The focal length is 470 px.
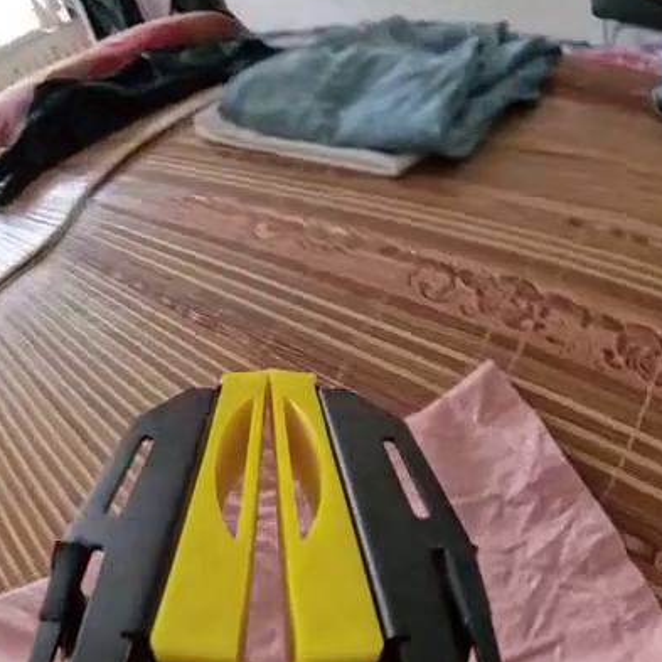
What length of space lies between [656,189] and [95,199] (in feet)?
2.218

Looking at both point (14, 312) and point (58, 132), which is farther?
point (58, 132)

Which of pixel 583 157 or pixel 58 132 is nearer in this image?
pixel 583 157

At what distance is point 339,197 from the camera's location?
1.516 feet

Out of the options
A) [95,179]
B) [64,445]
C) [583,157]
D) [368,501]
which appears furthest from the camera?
[95,179]

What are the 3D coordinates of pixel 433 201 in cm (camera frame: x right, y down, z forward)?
(9.6, -12.0, 43.1)

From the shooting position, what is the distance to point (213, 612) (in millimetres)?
63

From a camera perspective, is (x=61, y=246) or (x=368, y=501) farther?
(x=61, y=246)

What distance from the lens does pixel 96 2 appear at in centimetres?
212.9

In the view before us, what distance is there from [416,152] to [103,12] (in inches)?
106.19

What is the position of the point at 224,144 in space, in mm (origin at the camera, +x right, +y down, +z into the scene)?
(-135, -251, 598)

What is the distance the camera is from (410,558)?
7.5 centimetres

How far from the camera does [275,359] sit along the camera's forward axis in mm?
330

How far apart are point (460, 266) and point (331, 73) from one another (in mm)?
336

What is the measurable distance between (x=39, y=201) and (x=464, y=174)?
647 millimetres

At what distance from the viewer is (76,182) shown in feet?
2.171

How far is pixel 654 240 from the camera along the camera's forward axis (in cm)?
34.0

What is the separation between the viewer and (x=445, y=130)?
0.472 meters

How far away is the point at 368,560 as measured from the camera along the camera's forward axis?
2.93 inches

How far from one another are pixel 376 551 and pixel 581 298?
29.6 centimetres

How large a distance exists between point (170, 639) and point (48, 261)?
59.4cm

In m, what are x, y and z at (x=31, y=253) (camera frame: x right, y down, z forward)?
(-0.398, -0.113, 0.555)

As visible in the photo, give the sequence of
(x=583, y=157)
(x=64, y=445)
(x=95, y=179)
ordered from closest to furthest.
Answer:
(x=64, y=445), (x=583, y=157), (x=95, y=179)
